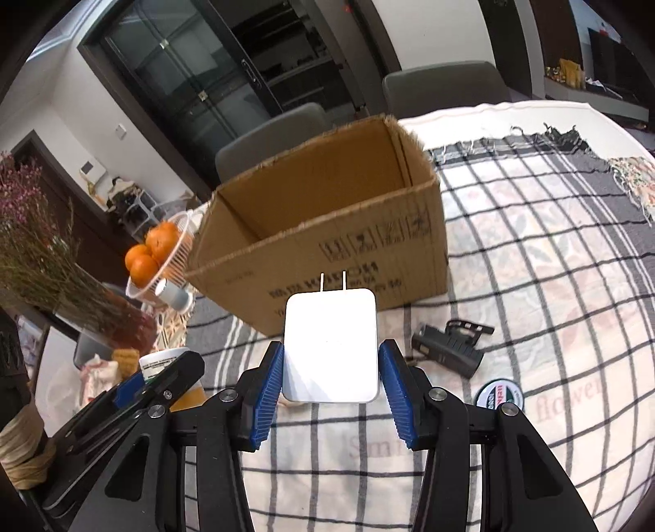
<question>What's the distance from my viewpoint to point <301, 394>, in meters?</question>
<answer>Roughly 0.106 m.</answer>
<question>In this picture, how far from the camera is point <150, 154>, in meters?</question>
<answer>Roughly 1.244 m.</answer>
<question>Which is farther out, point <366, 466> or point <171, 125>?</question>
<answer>Point <171, 125>.</answer>
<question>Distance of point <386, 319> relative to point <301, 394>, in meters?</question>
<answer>Roughly 0.181 m.</answer>
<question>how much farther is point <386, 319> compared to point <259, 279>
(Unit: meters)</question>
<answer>Roughly 0.062 m.</answer>
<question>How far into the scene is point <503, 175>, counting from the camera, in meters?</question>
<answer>Roughly 0.305 m.</answer>
